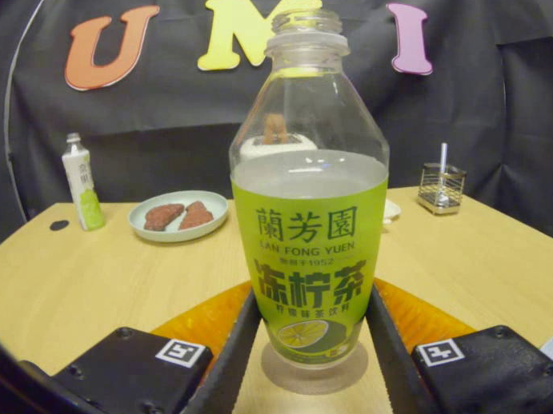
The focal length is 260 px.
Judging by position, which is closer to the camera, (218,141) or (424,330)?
(424,330)

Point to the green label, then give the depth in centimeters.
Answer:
(309, 208), 8.0 centimeters

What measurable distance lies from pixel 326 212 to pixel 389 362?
0.07 m

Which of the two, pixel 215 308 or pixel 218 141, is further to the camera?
pixel 218 141

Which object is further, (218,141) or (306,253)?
(218,141)

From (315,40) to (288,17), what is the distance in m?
0.02

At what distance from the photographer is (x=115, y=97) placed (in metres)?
0.52

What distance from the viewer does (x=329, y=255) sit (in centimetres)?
8.7

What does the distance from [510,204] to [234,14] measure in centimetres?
119.6

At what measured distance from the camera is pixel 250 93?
1.896 ft

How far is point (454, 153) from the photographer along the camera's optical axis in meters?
0.68

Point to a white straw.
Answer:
(441, 186)

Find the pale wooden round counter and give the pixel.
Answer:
(61, 280)

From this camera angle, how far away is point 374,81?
1.941 feet

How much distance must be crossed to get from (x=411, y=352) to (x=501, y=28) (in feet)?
3.94

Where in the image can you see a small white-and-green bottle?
(82, 185)

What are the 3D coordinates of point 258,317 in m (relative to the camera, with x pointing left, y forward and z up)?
(0.012, 0.126, -0.068)

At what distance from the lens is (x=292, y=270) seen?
91 millimetres

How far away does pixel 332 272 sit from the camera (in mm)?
90

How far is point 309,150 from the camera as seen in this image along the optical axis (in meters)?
0.08

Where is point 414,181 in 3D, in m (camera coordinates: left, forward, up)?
(-0.425, 0.712, 0.086)
